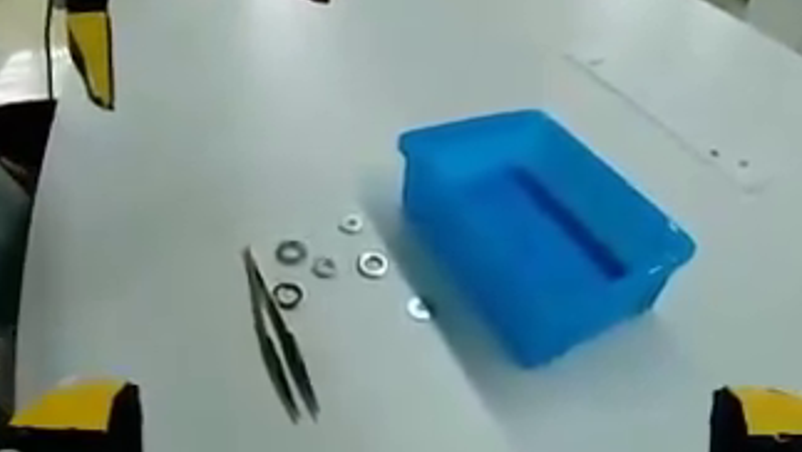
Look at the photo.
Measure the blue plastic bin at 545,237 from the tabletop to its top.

approximately 0.055 m

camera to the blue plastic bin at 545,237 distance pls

approximately 0.352 m

